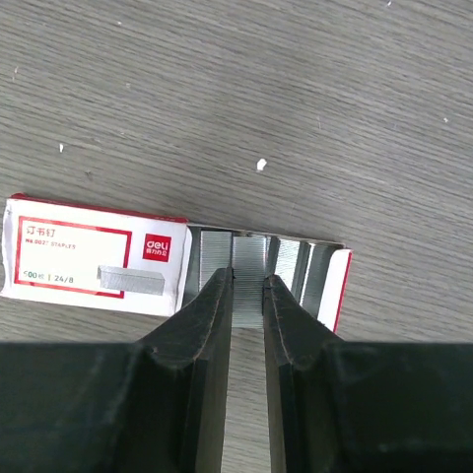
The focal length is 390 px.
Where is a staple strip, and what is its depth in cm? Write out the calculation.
Location: (249, 258)
Edge pixels: (246, 328), (249, 237)
Span in pixels = √((249 - 246)² + (328 - 237)²) = 91 px
Real span ≈ 3.7 cm
Distance = focal length × real span / span in pixels = 390 × 3.7 / 91 = 15.9 cm
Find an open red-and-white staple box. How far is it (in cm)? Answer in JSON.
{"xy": [86, 258], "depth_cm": 14.7}
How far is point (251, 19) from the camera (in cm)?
15.3
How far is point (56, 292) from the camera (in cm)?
14.8
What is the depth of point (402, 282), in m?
0.171
